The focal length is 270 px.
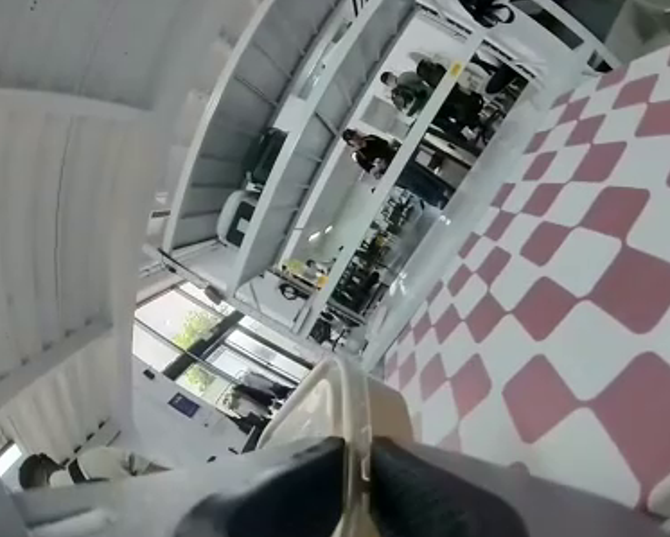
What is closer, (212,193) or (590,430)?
(590,430)

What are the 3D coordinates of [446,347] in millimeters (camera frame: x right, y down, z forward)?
(197, 138, 440)

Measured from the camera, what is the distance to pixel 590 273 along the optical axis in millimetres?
214

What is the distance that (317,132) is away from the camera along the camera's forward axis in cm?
127.8

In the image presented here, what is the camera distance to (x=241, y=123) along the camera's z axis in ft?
4.550

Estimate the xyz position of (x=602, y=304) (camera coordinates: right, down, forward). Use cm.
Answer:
(24.7, 2.6, 18.2)

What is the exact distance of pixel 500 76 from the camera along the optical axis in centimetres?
172.3

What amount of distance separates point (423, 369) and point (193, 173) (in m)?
1.331

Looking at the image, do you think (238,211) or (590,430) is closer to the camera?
(590,430)

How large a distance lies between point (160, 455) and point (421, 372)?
4.310 metres

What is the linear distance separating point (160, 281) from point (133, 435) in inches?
141.15

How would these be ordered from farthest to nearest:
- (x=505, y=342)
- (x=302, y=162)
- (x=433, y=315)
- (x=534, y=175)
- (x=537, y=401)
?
(x=302, y=162)
(x=433, y=315)
(x=534, y=175)
(x=505, y=342)
(x=537, y=401)

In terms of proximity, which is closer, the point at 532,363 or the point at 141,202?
the point at 532,363

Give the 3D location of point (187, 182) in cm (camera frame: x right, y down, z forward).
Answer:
(-71.8, -43.0, 124.6)

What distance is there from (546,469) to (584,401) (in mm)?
65

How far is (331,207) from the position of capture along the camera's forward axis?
271.64 inches

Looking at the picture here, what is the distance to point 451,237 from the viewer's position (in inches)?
44.40

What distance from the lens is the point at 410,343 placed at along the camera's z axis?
0.620 metres

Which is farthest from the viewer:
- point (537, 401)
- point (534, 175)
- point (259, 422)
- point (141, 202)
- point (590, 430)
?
point (259, 422)

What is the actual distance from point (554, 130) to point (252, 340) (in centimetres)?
597.9

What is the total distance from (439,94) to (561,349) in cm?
112.0

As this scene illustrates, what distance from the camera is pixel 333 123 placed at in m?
1.416

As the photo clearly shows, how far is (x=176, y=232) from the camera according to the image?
1.355 m
